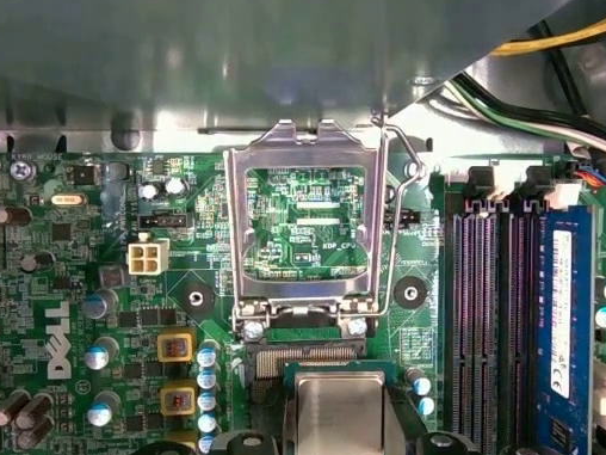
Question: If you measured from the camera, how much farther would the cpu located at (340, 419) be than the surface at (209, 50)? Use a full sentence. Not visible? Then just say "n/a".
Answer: The distance from the camera to the cpu located at (340, 419) exceeds that to the surface at (209, 50) by 78mm.

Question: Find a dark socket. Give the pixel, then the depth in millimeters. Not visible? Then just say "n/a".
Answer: (304, 355), 163mm

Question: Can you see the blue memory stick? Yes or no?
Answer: yes

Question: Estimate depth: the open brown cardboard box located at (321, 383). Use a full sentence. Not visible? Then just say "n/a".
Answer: n/a

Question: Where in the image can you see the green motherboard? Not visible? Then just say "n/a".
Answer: (84, 284)

